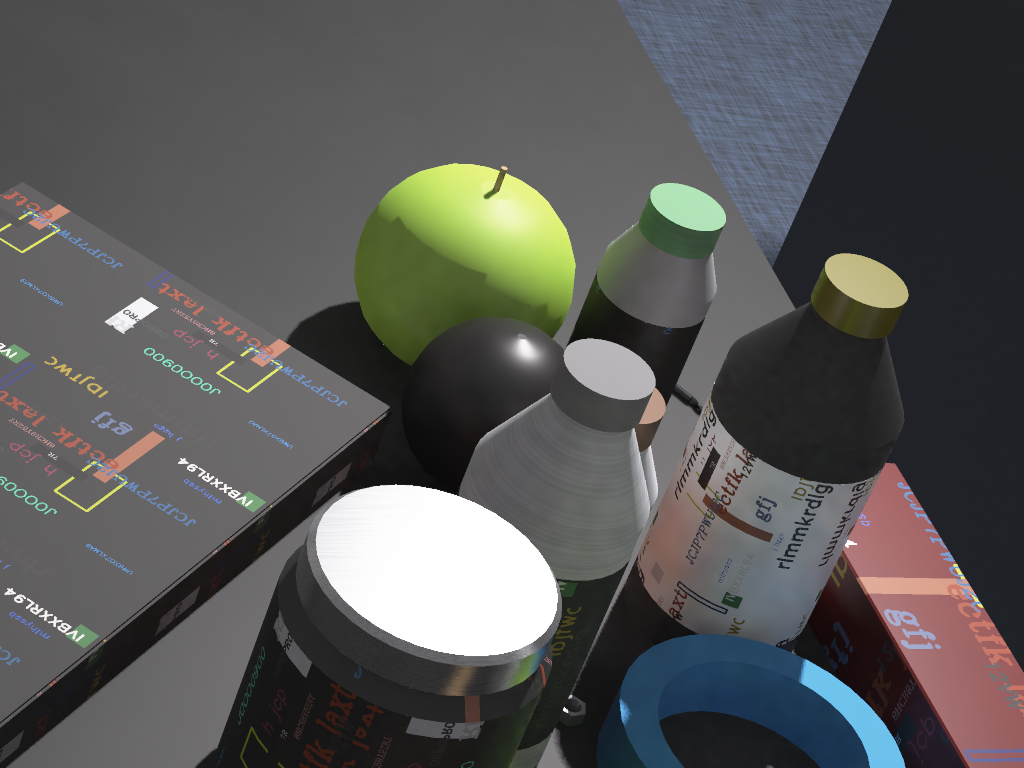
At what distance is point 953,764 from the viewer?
1.068m

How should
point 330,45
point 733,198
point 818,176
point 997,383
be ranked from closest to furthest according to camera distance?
point 330,45
point 997,383
point 818,176
point 733,198

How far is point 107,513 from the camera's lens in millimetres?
1037

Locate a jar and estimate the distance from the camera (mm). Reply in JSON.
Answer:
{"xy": [398, 640], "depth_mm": 834}

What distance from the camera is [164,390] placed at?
1.100 metres

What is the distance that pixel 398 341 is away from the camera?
1177mm

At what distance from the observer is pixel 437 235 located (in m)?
1.160

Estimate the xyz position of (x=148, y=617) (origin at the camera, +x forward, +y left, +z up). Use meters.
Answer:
(1.013, 0.117, -0.075)

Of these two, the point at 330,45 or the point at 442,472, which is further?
the point at 330,45

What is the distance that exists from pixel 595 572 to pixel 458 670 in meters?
0.152

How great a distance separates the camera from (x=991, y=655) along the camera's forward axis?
1.115 meters

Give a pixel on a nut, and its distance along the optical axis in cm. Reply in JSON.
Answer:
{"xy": [575, 713], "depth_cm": 106.6}

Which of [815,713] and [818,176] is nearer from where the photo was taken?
[815,713]

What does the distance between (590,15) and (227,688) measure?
1.783 ft

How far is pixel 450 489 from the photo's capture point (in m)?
1.137

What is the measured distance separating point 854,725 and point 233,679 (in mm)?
215

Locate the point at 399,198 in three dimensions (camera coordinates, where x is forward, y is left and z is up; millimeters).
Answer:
(1177, 42, 69)

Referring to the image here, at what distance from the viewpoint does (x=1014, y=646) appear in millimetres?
1758

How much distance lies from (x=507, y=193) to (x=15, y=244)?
0.183 m
